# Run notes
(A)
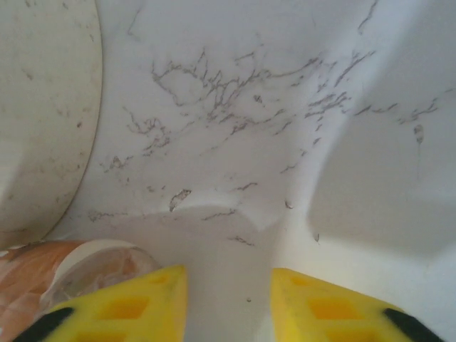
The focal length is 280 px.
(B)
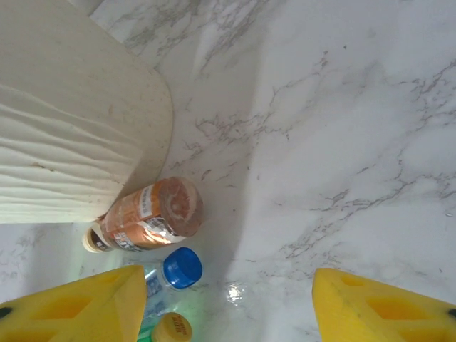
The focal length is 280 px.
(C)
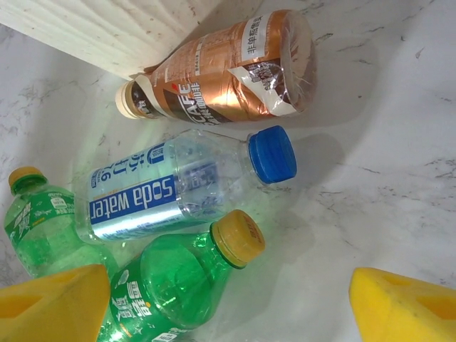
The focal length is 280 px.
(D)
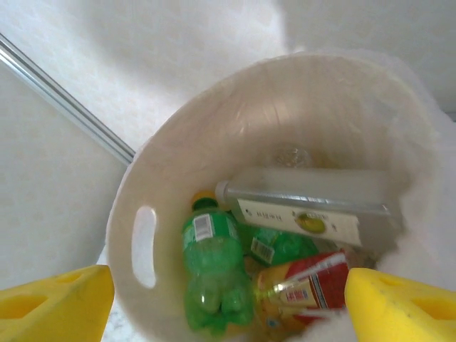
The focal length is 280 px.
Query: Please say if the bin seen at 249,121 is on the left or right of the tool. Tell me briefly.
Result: Should be right.
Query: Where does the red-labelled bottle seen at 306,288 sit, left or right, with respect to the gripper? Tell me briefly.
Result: That's right.
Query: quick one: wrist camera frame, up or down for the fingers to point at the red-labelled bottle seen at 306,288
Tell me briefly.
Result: Nudge it down.
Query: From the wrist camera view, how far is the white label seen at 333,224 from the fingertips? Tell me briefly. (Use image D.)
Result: That's about 17.3 centimeters.
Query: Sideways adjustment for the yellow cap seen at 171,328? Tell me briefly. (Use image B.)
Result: About 4.7 centimeters left.
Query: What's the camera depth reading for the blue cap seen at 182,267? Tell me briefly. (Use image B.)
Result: Depth: 23.3 centimeters.
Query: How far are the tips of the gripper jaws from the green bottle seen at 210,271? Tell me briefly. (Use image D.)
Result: About 16.3 centimeters.
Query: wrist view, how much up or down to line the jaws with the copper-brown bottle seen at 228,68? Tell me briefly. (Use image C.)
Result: Move 6.0 centimeters up.
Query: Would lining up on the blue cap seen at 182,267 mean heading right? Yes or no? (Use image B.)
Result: no
